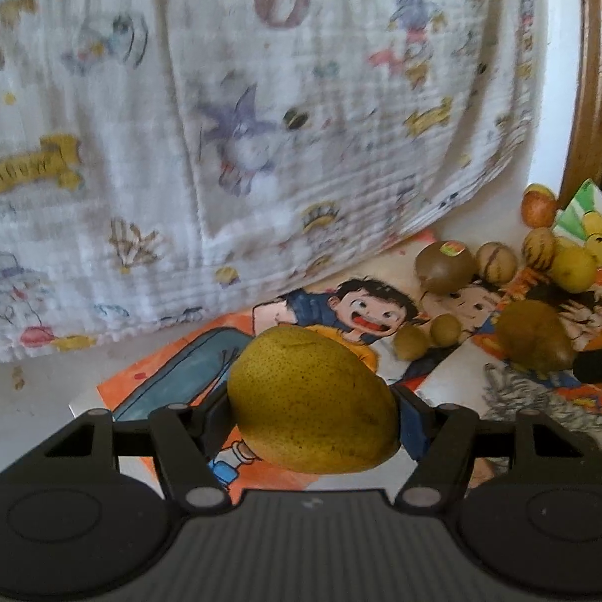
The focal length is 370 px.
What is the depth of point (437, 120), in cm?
29.6
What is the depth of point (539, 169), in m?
0.576
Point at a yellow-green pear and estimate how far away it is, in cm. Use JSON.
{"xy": [310, 401], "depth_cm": 11.4}
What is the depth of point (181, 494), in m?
0.060
